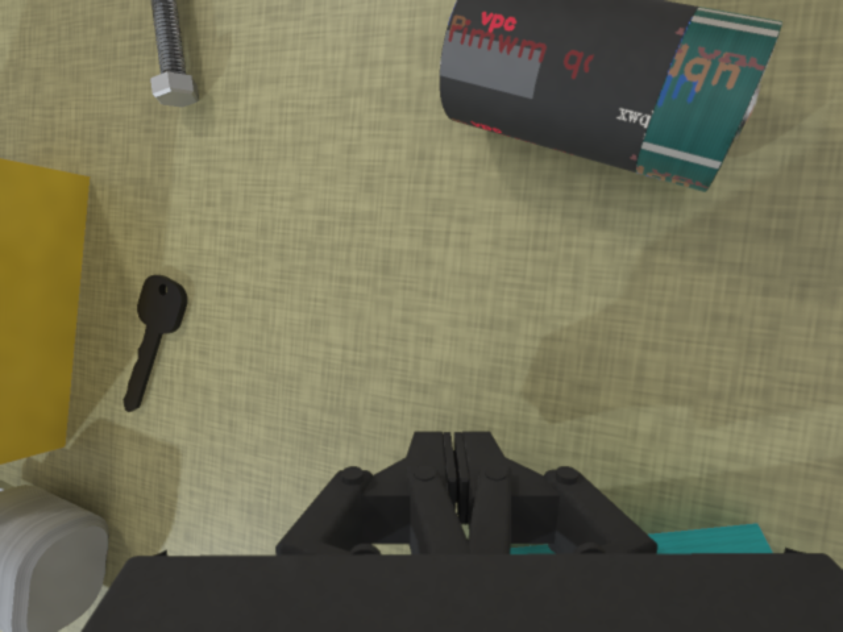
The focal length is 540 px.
left-right and up-down from the tool axis to the plug - left: 0.132 m, down: 0.060 m
TCP advance needed to reach the key - 0.061 m
sideways alignment to pixel (121, 29) - left: 0.113 m
shift to point the gripper at the battery - right: 0.028 m, up: 0.086 m
